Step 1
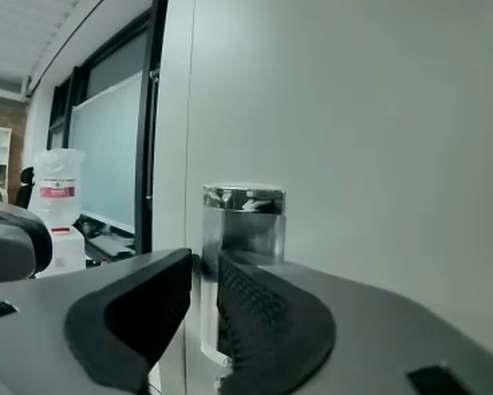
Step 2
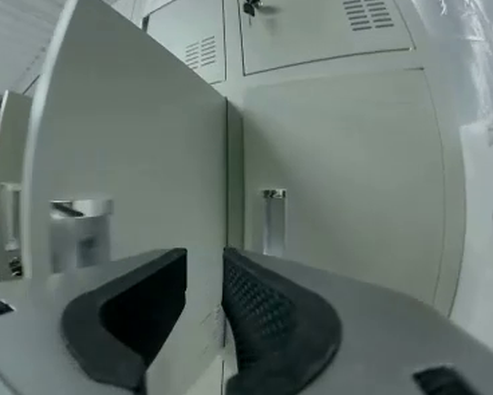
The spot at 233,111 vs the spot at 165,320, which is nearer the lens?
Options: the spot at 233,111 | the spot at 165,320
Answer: the spot at 165,320
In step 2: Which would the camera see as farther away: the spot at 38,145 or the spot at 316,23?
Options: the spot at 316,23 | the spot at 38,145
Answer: the spot at 316,23
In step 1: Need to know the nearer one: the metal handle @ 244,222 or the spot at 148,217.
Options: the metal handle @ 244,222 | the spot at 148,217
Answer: the metal handle @ 244,222
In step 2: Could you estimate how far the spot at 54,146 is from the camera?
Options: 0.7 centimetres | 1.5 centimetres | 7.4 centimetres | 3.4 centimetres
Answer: 7.4 centimetres
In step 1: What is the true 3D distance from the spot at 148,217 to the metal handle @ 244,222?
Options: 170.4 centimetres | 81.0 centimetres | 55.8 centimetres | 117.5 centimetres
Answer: 117.5 centimetres
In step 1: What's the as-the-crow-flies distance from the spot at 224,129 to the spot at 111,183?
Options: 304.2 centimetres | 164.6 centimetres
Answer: 164.6 centimetres
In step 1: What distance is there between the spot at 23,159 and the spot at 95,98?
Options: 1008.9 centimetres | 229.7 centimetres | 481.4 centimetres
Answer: 229.7 centimetres
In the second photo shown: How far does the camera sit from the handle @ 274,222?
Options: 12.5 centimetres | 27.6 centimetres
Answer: 27.6 centimetres
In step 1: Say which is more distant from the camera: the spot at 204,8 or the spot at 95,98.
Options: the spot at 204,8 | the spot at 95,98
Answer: the spot at 95,98
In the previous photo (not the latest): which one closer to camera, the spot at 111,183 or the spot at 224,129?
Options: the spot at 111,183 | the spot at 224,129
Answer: the spot at 224,129
